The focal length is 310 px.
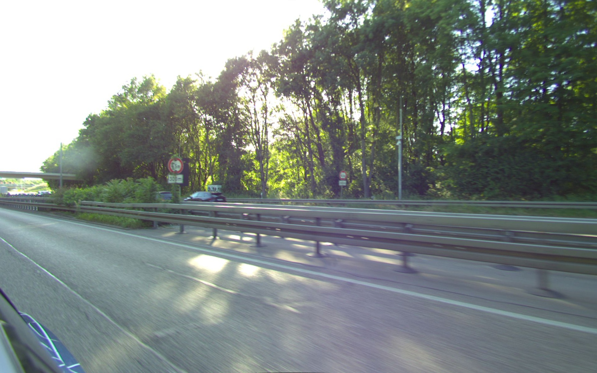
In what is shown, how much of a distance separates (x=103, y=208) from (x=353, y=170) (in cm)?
2912

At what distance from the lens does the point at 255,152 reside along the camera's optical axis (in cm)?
4385

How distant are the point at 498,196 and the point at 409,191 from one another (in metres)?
6.81

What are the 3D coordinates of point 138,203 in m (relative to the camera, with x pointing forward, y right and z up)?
(14.61, -7.34, -0.80)

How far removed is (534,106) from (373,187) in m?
14.6

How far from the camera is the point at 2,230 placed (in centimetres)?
1326

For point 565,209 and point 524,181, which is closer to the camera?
point 565,209

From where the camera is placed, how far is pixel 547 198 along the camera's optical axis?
720 inches

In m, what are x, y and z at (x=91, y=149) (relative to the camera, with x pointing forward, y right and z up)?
(56.41, -36.76, 6.43)

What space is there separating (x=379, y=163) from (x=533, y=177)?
14816mm

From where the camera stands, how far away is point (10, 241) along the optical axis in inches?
388

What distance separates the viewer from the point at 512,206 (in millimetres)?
16855

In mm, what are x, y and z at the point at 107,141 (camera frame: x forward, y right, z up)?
(47371, -28506, 6581)

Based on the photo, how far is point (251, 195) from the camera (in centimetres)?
3758

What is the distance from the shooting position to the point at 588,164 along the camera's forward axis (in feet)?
55.5

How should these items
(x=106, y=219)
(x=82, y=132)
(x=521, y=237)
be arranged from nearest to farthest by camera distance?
(x=521, y=237) → (x=106, y=219) → (x=82, y=132)

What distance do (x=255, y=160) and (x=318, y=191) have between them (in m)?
13.2

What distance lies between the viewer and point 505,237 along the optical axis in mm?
6234

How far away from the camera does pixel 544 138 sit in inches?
702

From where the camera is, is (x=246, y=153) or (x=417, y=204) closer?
(x=417, y=204)

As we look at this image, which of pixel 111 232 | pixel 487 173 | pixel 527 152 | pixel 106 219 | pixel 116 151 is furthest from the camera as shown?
pixel 116 151

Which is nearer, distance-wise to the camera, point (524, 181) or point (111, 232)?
point (111, 232)

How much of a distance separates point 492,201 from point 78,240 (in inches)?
861
